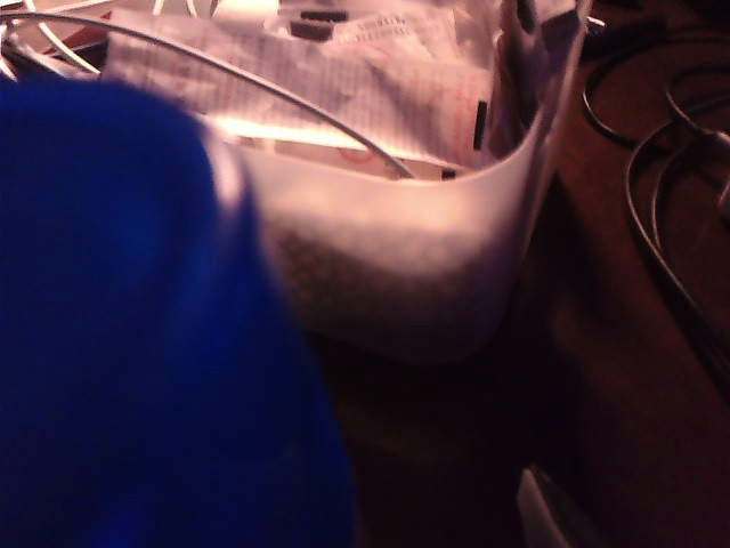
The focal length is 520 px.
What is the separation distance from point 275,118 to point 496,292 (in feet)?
0.306

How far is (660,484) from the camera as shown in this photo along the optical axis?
0.517 feet

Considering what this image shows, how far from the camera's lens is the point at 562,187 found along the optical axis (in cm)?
24.6

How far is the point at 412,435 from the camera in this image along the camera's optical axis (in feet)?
0.570

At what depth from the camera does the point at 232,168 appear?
0.512 ft

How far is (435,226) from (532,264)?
3.70 inches

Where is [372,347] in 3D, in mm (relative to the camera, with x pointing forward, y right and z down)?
(190, 0, 28)

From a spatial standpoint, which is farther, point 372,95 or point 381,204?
point 372,95

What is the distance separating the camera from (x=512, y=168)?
0.131 m

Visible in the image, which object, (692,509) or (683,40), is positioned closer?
(692,509)

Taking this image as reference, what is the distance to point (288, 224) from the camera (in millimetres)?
156

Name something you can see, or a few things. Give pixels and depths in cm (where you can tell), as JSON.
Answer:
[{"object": "blue cap", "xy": [138, 331]}, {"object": "box", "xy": [411, 263], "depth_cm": 15.0}]

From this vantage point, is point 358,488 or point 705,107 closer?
point 358,488

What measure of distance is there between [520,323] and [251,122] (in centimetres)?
12.2

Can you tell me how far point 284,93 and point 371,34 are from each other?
5.8 centimetres

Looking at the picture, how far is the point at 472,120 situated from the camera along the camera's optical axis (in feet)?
0.631

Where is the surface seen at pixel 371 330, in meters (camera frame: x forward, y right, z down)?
(0.181, 0.000, 0.020)

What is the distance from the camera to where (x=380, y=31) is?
210 millimetres
